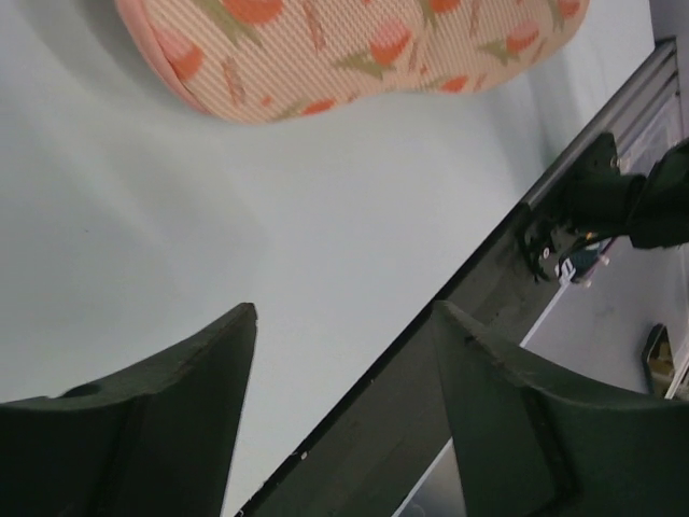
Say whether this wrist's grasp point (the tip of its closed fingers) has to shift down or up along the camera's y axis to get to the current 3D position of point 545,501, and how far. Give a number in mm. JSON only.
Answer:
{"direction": "down", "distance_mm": 24}

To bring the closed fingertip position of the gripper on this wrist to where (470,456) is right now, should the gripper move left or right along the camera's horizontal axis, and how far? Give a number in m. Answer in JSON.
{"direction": "right", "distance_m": 0.033}

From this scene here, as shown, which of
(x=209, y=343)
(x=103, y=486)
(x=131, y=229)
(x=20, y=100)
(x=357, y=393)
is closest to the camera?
(x=103, y=486)

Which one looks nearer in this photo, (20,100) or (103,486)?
(103,486)

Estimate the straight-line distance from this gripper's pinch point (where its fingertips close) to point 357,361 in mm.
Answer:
178

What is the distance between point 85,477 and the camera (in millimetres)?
58

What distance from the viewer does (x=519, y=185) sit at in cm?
41.0

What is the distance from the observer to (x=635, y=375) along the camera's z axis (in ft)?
2.084

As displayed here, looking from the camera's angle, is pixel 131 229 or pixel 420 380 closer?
pixel 131 229

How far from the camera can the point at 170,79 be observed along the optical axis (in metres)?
0.184

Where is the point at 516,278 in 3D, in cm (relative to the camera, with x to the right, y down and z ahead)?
(16.8, 2.1, 41.8)

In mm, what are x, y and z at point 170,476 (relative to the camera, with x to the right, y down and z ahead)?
(-33, 42, 79)

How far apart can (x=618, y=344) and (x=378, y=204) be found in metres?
0.479

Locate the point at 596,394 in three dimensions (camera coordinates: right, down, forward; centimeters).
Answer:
(4.1, 2.3, 6.9)

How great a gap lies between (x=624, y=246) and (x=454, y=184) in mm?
347

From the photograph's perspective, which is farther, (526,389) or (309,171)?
(309,171)

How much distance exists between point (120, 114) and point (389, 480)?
1.075 ft

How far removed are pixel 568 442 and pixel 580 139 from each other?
489 mm

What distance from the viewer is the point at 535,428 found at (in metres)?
0.069

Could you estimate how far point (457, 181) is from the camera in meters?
0.357

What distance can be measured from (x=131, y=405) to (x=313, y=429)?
0.255 metres

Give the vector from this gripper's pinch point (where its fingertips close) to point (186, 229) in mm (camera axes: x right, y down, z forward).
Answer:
(-86, -32, 81)

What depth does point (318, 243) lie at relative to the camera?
0.283 m

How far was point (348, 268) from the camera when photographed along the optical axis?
0.300 meters

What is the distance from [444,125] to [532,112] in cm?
12.7

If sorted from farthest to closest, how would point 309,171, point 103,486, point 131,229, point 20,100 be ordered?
point 309,171 > point 131,229 > point 20,100 > point 103,486

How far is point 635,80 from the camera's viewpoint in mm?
520
